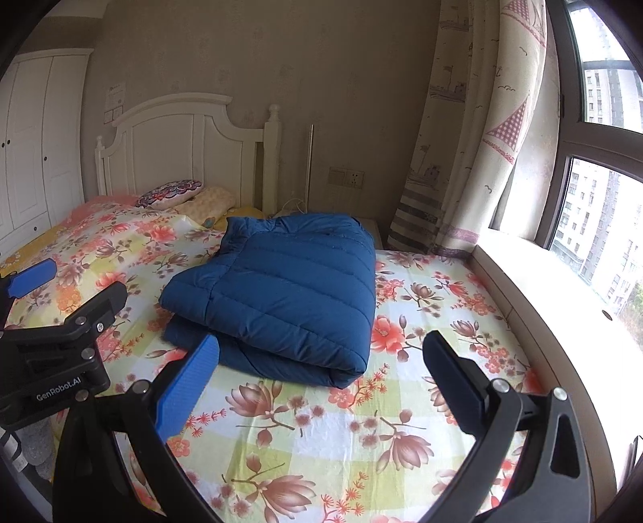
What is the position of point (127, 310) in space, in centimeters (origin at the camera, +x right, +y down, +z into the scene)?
(-32.7, 7.8, 32.0)

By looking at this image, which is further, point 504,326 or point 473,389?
point 504,326

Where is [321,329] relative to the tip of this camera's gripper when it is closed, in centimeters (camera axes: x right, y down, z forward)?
(-0.1, 2.8, 11.3)

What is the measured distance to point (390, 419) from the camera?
232 mm

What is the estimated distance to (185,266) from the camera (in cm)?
46.1

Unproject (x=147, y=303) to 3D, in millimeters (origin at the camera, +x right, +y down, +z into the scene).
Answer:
(-298, 66, 348)

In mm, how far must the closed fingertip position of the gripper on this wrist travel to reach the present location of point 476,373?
80

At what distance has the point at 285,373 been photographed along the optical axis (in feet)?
0.847

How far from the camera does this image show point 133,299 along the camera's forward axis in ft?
1.143

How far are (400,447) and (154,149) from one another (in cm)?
169.9

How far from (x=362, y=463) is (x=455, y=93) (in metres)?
1.077

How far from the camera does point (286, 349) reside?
0.240m

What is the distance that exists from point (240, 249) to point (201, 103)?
47.19 inches

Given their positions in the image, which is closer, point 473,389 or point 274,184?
point 473,389

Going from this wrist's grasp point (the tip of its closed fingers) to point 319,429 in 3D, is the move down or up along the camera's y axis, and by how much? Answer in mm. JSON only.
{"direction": "down", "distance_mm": 136}

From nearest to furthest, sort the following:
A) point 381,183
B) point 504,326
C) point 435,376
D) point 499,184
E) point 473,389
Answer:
point 473,389, point 435,376, point 504,326, point 499,184, point 381,183

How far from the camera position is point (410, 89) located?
924 millimetres

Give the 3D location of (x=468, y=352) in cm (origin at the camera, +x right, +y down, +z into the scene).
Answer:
(23.3, 13.8, 32.6)

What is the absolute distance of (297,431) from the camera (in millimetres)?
215

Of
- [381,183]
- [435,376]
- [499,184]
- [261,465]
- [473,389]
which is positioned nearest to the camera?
[473,389]

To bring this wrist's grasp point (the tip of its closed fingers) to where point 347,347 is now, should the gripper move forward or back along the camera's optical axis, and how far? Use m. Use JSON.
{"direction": "forward", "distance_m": 0.106}

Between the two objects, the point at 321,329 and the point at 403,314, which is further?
the point at 403,314

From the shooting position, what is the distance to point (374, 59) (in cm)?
87.2

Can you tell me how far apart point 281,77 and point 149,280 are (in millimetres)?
1117

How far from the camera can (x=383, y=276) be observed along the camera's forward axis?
0.503 meters

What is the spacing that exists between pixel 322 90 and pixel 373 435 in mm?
1278

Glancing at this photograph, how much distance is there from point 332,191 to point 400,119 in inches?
20.01
